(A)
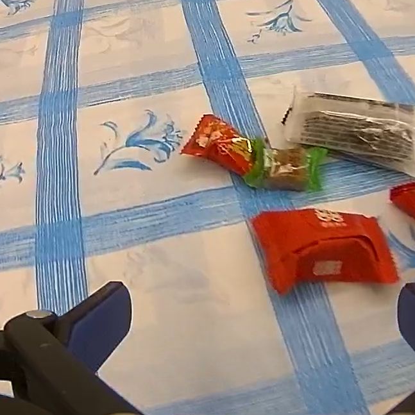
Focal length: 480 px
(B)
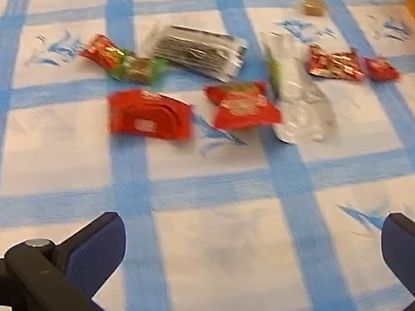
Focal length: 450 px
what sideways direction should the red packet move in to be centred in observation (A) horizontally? Left.
